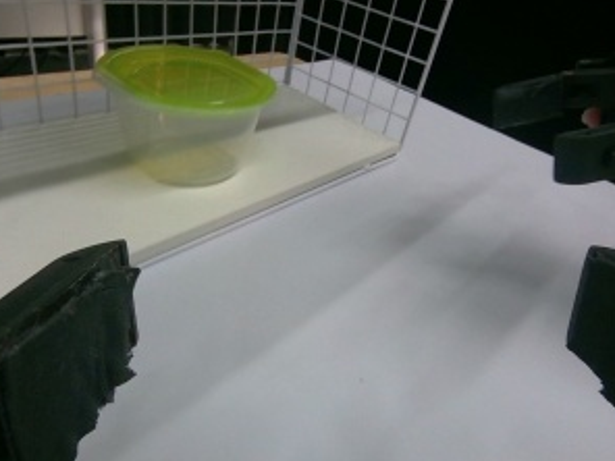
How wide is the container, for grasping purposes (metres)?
0.095
